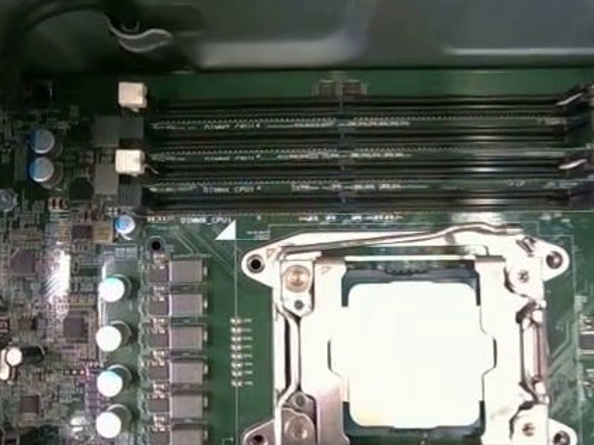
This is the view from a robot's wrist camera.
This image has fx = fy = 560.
Looking at the point at (51,17) and the cpu cover at (305,343), what sits nearer the lens is the point at (51,17).
The z-distance from the camera to the point at (566,198) is 17.9cm.
The camera depth at the point at (528,195) is 18.0cm.
